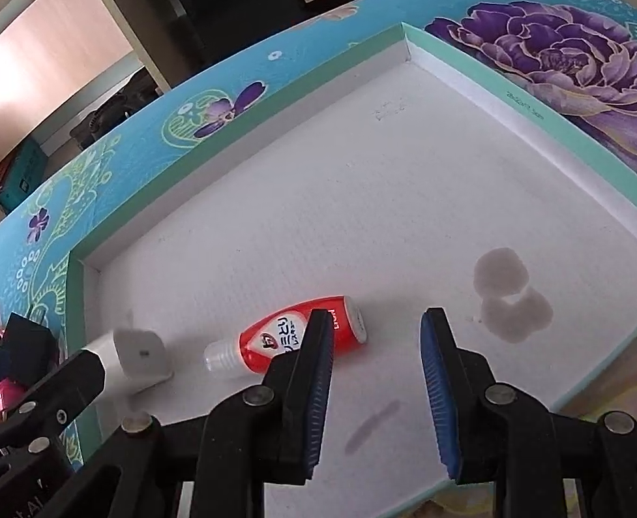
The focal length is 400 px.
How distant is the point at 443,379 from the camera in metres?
0.09

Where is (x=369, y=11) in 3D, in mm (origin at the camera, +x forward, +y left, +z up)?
(300, -39, 216)

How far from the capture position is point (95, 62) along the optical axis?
1148 mm

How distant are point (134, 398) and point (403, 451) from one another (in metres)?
0.15

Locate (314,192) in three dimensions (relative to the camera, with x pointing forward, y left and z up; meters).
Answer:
(0.227, 0.002, 0.038)

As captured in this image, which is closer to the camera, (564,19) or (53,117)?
(564,19)

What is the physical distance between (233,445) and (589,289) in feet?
0.49

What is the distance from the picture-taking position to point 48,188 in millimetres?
372

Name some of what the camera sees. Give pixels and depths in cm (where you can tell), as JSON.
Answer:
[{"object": "small red bottle", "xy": [296, 335]}, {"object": "white charger plug", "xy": [139, 353], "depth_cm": 18.8}]

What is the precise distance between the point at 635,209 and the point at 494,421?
13.1 cm

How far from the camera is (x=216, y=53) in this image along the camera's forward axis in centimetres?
112.1

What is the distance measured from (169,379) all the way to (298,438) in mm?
153

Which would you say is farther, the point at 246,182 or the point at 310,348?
the point at 246,182

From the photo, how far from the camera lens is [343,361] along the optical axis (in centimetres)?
17.2

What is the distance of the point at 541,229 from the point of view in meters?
0.16

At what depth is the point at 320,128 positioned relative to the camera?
250mm

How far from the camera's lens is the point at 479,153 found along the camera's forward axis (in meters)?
0.20

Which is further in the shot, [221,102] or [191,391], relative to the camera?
[221,102]
